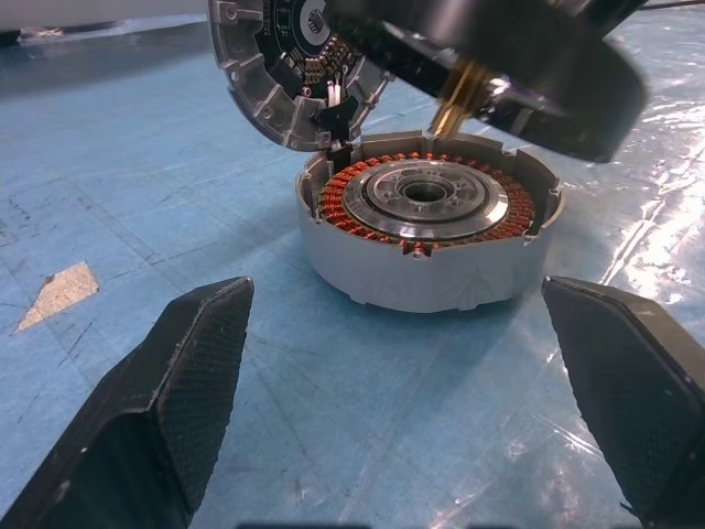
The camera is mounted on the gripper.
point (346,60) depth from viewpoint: 172 mm.
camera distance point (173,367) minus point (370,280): -66 mm.
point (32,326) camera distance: 147 mm.
